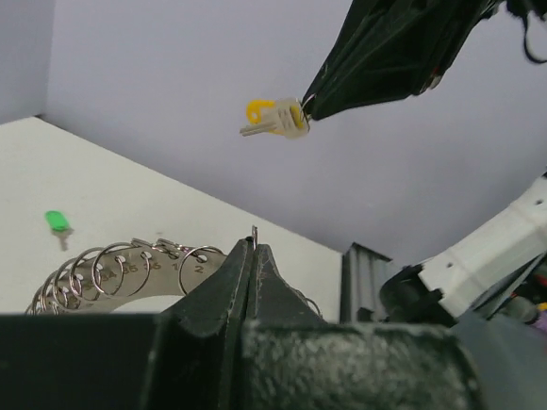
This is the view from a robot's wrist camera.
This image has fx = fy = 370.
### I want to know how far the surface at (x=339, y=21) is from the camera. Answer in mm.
Maybe 633 millimeters.

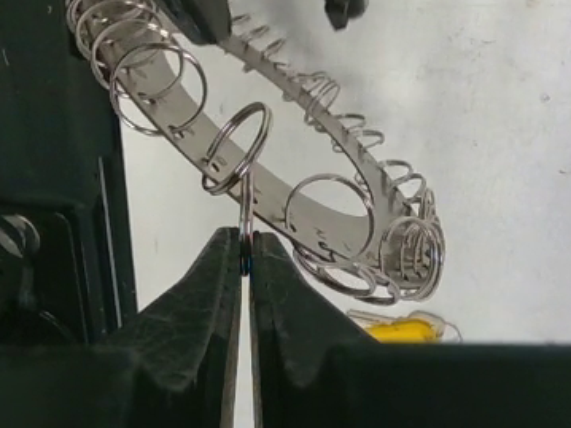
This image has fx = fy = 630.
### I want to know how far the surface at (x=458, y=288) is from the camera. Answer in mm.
Maybe 339 millimeters.

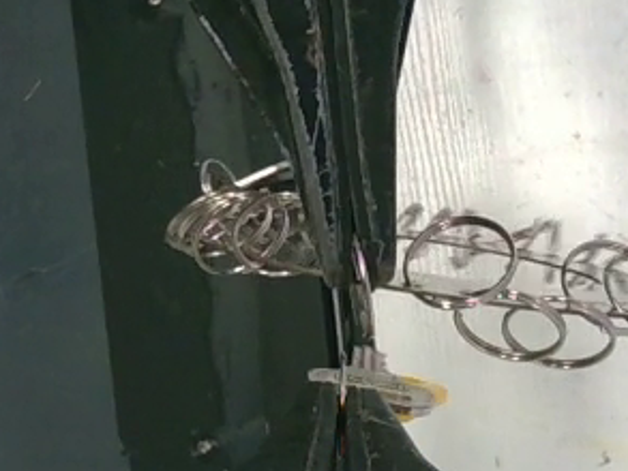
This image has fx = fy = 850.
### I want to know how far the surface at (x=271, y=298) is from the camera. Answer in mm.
Maybe 442 millimeters.

